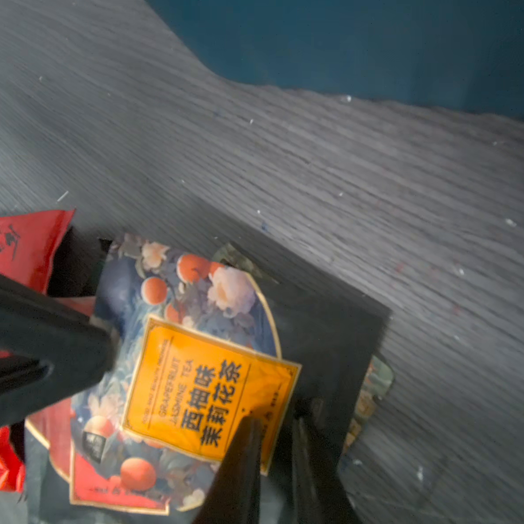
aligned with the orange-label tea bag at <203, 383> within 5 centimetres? yes
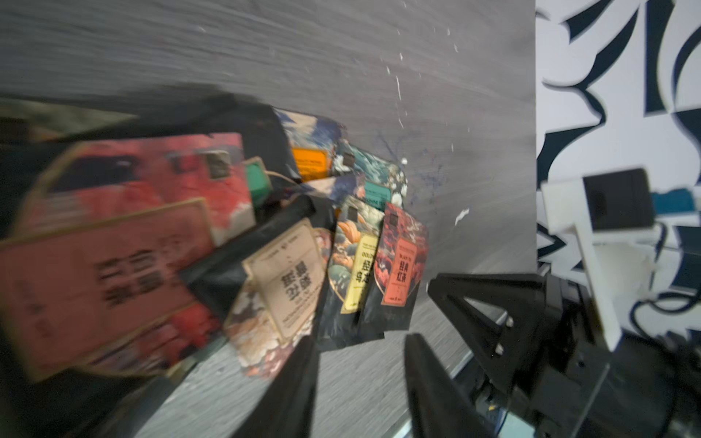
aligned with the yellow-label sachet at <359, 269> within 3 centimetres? yes
